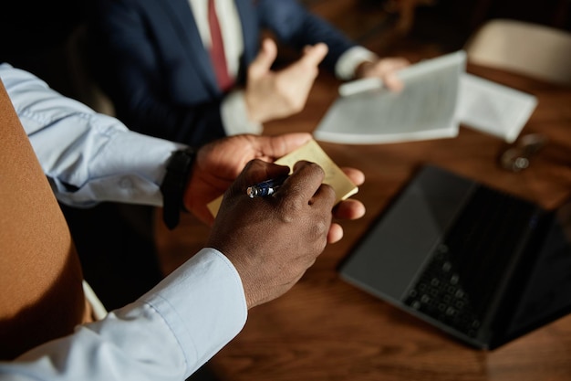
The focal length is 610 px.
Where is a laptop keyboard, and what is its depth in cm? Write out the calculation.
Location: (472, 260)
Endpoints: (437, 319), (510, 196)
Span in the image = √((510 - 437)² + (319 - 196)²) = 143 px
Actual span ≈ 23.0 cm
Distance from the camera = focal length · actual span / span in the image = 610 · 23.0 / 143 = 98.1 cm
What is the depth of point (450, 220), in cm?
103.4
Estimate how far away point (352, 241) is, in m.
1.018
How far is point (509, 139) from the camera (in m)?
1.171
